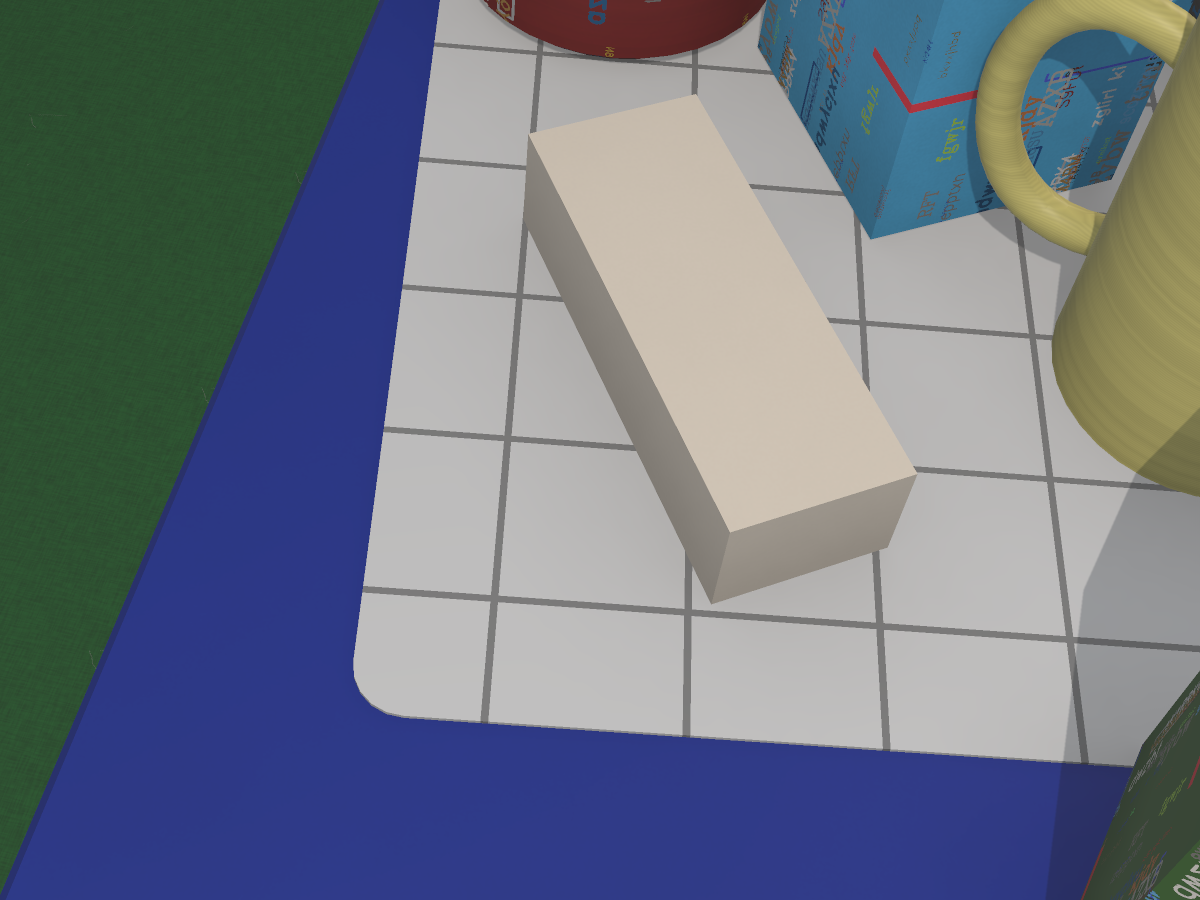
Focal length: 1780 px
<question>What's the z-distance of the point at column 715, row 642 from the camera?</question>
<answer>Roughly 36.2 centimetres.</answer>
<question>the depth at the block at column 712, row 348?</question>
<answer>Roughly 36.8 centimetres.</answer>
<question>Guess how far the point at column 1191, row 170 is from the lens.</question>
<answer>Roughly 33.8 centimetres.</answer>
